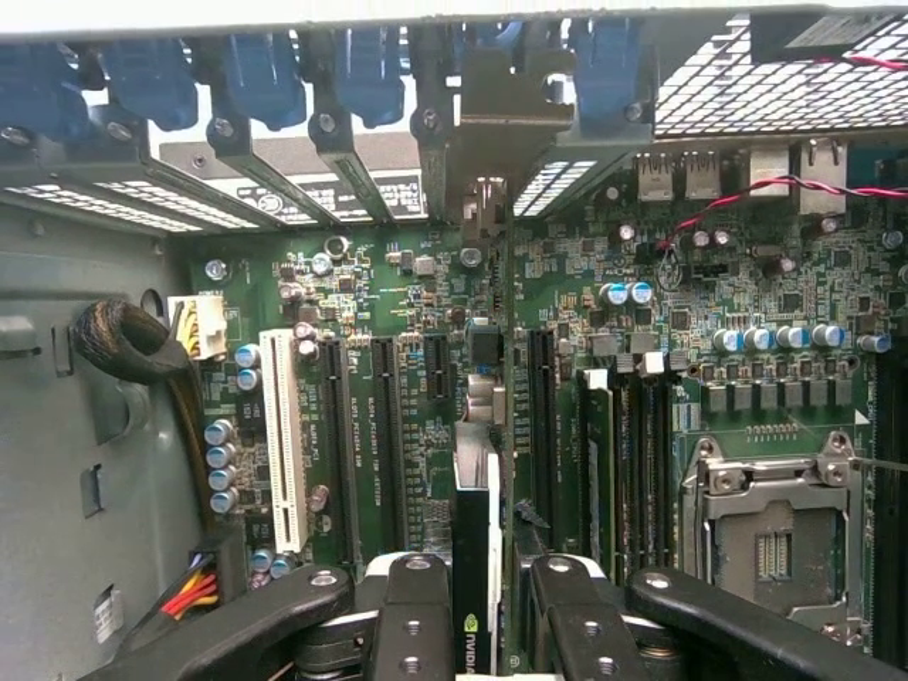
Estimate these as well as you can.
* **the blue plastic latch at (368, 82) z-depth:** 99 mm
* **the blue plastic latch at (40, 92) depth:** 98 mm
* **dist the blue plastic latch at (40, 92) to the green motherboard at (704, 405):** 227 mm
